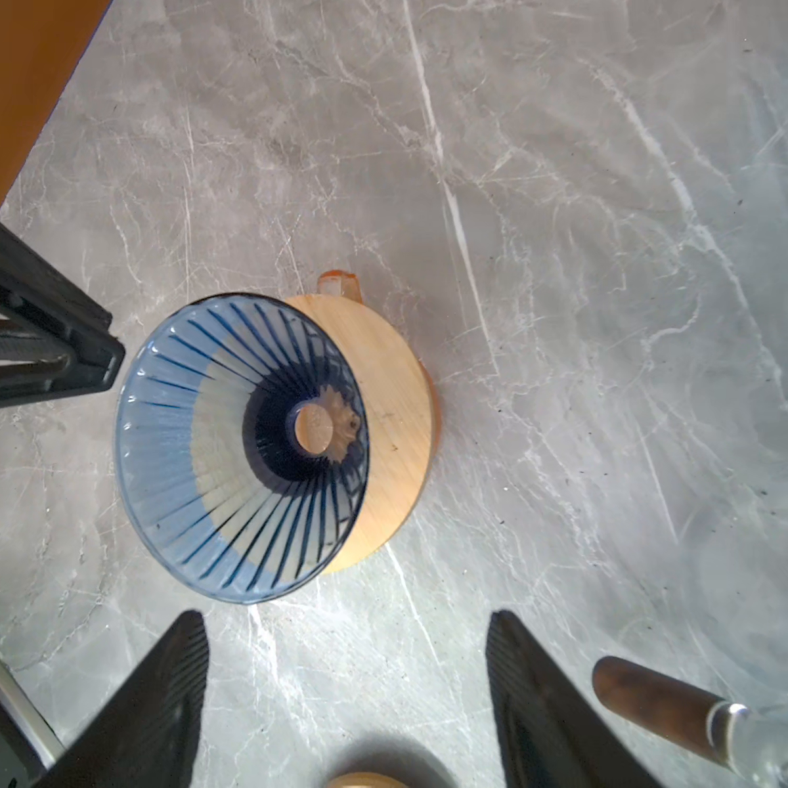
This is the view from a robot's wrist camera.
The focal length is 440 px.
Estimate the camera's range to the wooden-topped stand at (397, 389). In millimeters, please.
192
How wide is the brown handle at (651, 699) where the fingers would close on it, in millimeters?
22
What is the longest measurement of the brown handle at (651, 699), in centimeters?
6
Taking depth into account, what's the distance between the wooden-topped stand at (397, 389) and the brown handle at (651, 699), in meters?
0.16
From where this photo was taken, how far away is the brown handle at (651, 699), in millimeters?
179
